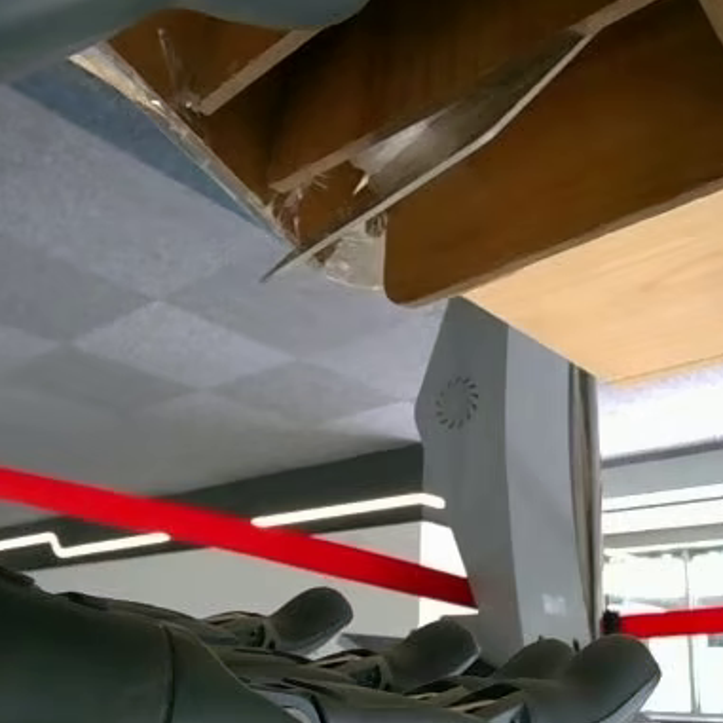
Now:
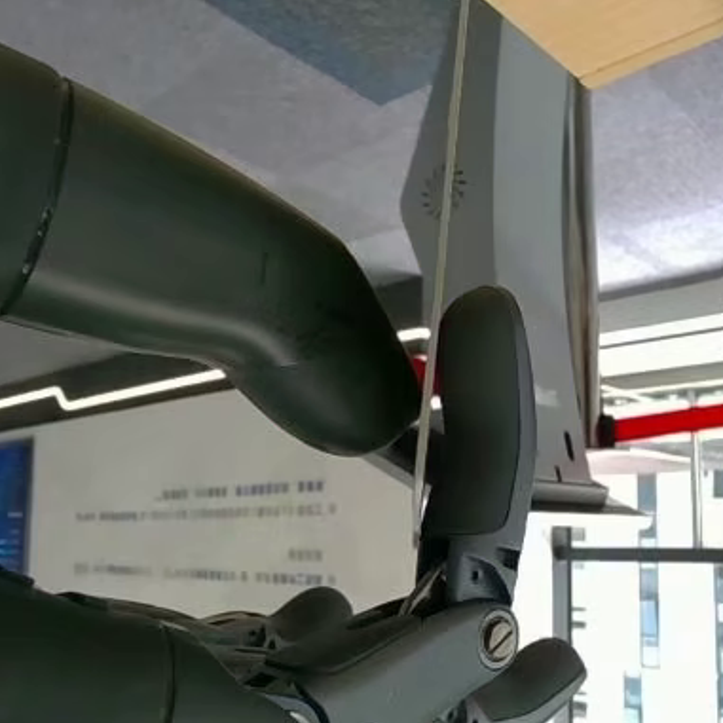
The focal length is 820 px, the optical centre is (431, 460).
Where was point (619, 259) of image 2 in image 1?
[616, 432]
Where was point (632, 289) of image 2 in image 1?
[628, 459]
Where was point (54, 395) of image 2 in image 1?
[49, 541]
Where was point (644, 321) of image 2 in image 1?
[639, 490]
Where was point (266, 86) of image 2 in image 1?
[284, 281]
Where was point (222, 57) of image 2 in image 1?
[246, 258]
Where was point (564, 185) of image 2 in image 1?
[569, 392]
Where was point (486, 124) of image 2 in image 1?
[497, 343]
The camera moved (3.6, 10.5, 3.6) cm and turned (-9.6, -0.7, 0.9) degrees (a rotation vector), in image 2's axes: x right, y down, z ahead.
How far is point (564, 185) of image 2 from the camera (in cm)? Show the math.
Match in image 1: (569, 392)
Lens distortion: small
Without the rotation = (569, 392) rotated by (9.6, 0.7, -0.9) degrees = (581, 248)
Disparity in y = 248 - 185 = 63 px
Pixels from centre = 248 - 460 = -212 px
Depth = (focal length * move down - pixels from centre * move ahead) / disparity = (820 * 10.5 - (-212) * 3.6) / 63 = (8610 - (-763.2)) / 63 = 9373.2 / 63 = 148.8 cm
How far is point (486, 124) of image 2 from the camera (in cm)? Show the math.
Match in image 1: (497, 343)
Lens distortion: small
Without the rotation = (497, 343) rotated by (9.6, 0.7, -0.9) degrees = (507, 197)
Disparity in y = 197 - 124 = 73 px
Pixels from centre = 197 - 460 = -263 px
Depth = (focal length * move down - pixels from centre * move ahead) / disparity = (820 * 10.5 - (-263) * 3.6) / 73 = (8610 - (-946.8)) / 73 = 9556.8 / 73 = 130.9 cm
